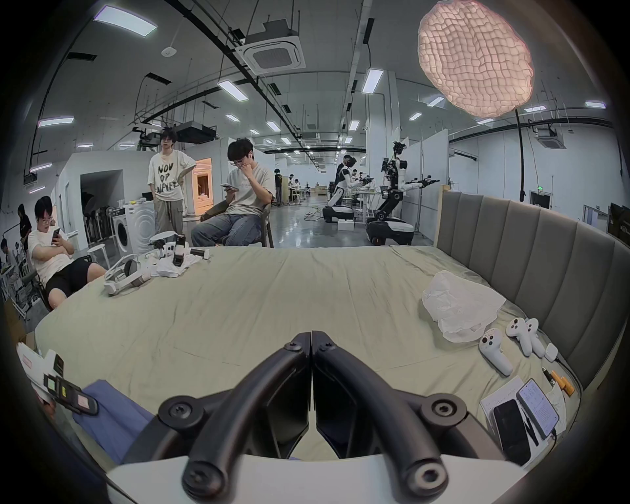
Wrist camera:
Along the camera's viewing axis, the point at (402, 282) is 63.4 cm out.
By my estimate, the point at (286, 311) is 50.1 cm from the camera.
The distance between the lens and the point at (425, 382) is 25.9 cm.
The camera is separated from the point at (456, 253) by 78.5 cm.
The camera sees the point at (340, 313) at a depth of 48.8 cm.
